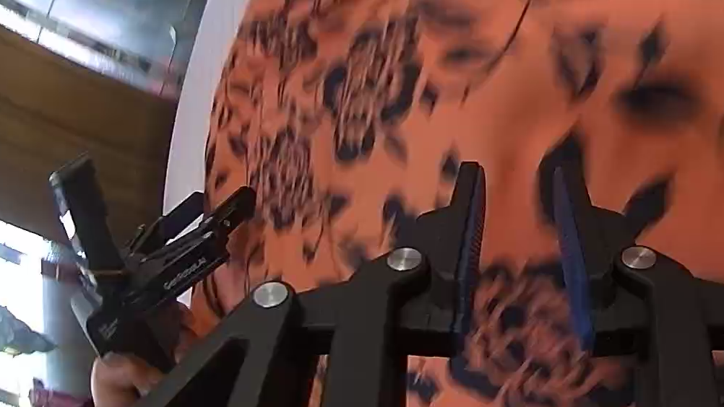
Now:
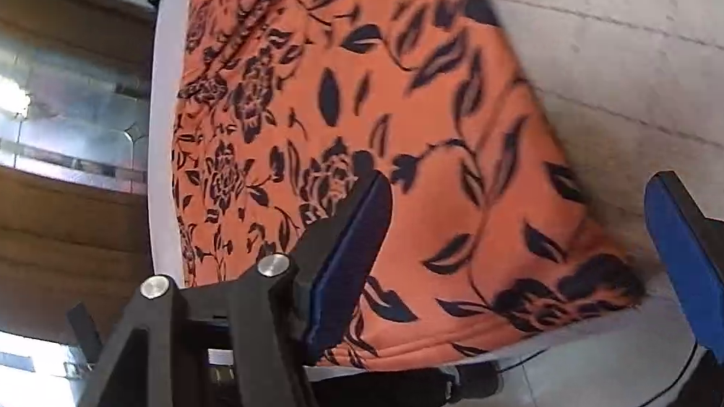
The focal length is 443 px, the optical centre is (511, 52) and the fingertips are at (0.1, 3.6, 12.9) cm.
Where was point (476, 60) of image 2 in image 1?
out of view
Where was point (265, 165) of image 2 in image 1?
[373, 220]
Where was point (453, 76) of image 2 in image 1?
out of view
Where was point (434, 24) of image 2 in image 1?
out of view
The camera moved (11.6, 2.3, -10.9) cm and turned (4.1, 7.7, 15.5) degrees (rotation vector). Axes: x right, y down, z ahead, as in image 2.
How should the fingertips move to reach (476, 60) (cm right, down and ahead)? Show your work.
Match in image 1: out of view, so can't triangulate
Estimated depth ≈ 18.5 cm
Right of the camera = (x − centre x) × depth ÷ focal length = (476 − 511) × 18.5 ÷ 443 = -1.5 cm
Down from the camera = (y − centre y) × depth ÷ focal length = (60 − 52) × 18.5 ÷ 443 = 0.3 cm
From the fingertips = (right, down, depth) − fingertips = (-1.5, 0.3, 18.5) − (0.1, 3.6, 12.9) = (-1.6, -3.3, 5.6) cm
Between the fingers? no
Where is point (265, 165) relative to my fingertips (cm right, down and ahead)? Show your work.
Match in image 1: (373, 220)
Lens distortion: large, but it mostly cancels out here
Without the rotation = (373, 220) rotated by (-4.1, -7.7, -15.5) degrees = (359, 308)
Shift in y = 308 − 165 = 143 px
Pixels from centre = 308 − 52 = 256 px
Depth = (focal length × move down − pixels from centre × move ahead) ÷ shift = (443 × 2.3 − 256 × (-10.9)) ÷ 143 = (1018.9 − (-2790.4)) ÷ 143 = 3809.3 ÷ 143 = 26.6 cm
Right of the camera ≈ -17.1 cm
Down from the camera ≈ 7.9 cm
From the fingertips = (right, down, depth) − fingertips = (-17.1, 7.9, 26.6) − (0.1, 3.6, 12.9) = (-17.2, 4.3, 13.7) cm
Between the fingers? no
